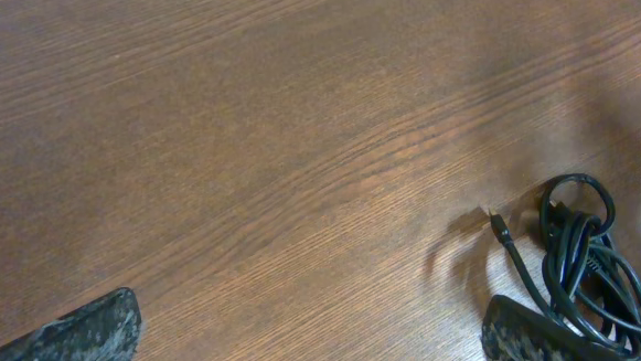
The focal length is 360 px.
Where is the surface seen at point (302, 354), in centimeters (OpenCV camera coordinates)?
(-1.3, 12.5, 25.3)

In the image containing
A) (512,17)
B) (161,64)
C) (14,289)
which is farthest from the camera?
(512,17)

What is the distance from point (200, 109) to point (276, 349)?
19.1cm

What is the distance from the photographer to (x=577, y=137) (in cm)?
32.2

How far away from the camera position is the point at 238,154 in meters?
0.282

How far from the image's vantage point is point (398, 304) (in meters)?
0.269

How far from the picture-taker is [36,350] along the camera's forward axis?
6.1cm

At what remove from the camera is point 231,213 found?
0.270 meters

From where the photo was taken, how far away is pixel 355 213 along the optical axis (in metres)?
0.282

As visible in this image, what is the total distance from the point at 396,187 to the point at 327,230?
0.220ft

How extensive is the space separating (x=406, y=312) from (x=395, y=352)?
0.097ft

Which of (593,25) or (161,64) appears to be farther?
(593,25)

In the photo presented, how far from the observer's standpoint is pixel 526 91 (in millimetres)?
328

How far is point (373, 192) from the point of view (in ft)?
0.943

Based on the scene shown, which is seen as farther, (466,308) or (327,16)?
(327,16)

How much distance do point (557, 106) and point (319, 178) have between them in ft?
0.762

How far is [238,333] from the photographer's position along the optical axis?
251 mm

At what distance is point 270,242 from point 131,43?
20.0 cm

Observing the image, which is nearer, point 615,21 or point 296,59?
point 296,59

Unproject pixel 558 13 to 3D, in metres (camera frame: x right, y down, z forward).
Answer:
(0.235, -0.164, 0.353)

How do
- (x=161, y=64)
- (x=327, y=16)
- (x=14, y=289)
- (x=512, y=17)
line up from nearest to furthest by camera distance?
(x=14, y=289), (x=161, y=64), (x=327, y=16), (x=512, y=17)

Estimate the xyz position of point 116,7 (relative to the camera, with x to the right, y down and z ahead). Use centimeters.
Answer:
(-17.2, -14.6, 30.0)

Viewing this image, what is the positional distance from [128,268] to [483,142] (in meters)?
0.300
